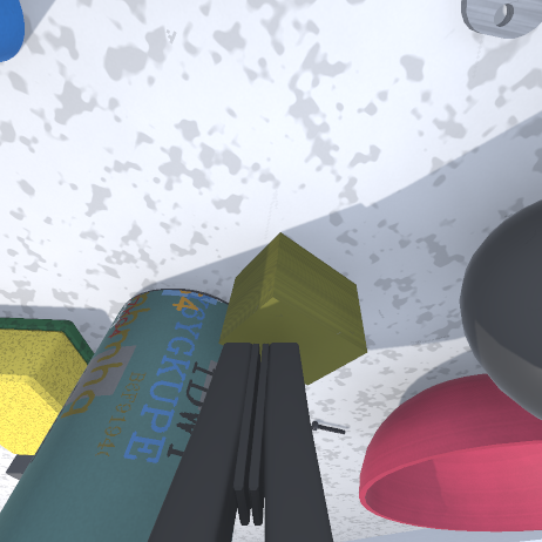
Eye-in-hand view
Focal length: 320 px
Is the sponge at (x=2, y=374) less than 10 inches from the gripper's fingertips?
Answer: Yep.
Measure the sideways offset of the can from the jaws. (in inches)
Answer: left by 1.5
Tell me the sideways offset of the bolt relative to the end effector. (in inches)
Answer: right by 1.3
